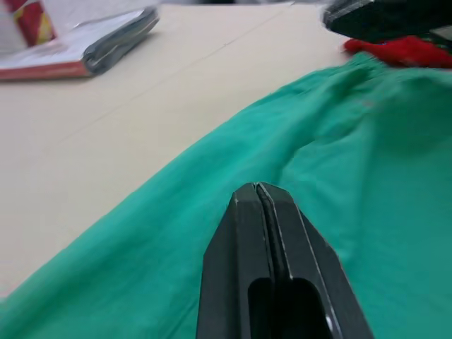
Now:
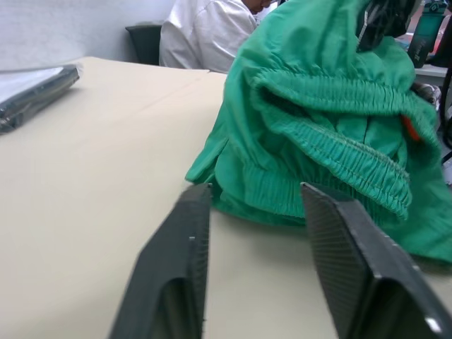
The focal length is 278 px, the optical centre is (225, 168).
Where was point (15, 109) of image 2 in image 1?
[104, 51]
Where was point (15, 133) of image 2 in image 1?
[104, 75]
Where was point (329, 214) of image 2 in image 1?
on the gripper
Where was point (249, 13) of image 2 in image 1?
out of view
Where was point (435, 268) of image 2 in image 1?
out of view
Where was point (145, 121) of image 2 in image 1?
[227, 57]
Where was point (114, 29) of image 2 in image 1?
out of view
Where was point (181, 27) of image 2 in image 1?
out of view
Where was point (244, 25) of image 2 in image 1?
out of view
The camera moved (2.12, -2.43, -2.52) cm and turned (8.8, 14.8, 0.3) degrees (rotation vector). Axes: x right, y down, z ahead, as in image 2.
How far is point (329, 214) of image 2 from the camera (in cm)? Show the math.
Match in image 1: it moves with the camera, so can't triangulate
Depth ≈ 7.3 cm
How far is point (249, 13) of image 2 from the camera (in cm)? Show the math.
Match in image 1: out of view, so can't triangulate
Depth ≈ 86.1 cm
